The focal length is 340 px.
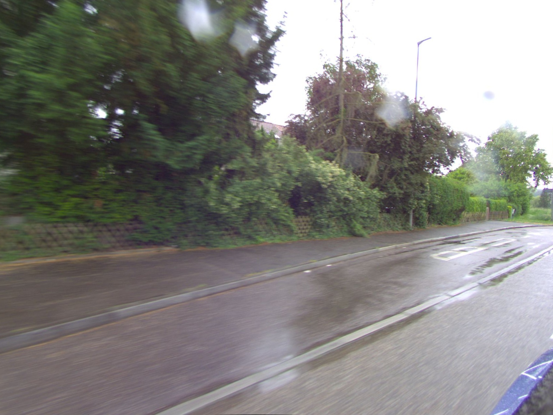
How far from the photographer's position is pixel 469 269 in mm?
7917

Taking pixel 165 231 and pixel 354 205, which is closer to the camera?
pixel 165 231

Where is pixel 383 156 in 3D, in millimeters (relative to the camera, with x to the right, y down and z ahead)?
(4473, -2065, 14663)

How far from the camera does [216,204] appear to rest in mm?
8143

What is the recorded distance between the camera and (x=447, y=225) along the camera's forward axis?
18598mm

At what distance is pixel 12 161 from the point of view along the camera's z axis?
238 inches

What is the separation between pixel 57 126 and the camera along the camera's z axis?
206 inches

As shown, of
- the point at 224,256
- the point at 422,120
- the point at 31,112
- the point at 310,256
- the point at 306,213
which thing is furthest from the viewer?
the point at 422,120

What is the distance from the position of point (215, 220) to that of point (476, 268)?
6.15m

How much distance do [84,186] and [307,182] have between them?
6.55 meters

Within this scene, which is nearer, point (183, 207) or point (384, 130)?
point (183, 207)

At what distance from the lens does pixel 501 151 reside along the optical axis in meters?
43.7

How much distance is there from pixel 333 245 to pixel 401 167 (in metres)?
6.95

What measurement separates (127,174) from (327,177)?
5856 millimetres

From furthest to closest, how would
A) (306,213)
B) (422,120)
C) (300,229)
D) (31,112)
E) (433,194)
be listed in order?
1. (433,194)
2. (422,120)
3. (306,213)
4. (300,229)
5. (31,112)

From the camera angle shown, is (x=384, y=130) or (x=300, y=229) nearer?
(x=300, y=229)

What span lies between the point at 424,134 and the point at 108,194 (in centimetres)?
1345

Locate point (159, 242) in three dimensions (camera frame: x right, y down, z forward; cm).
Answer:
(-265, 76, 763)

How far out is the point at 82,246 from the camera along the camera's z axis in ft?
21.5

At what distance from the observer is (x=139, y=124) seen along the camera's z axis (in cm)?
650

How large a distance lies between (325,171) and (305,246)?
2.68 meters

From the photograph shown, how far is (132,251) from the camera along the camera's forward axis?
708 centimetres

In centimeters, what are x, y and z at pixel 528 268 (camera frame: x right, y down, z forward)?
(591, 139, 843)
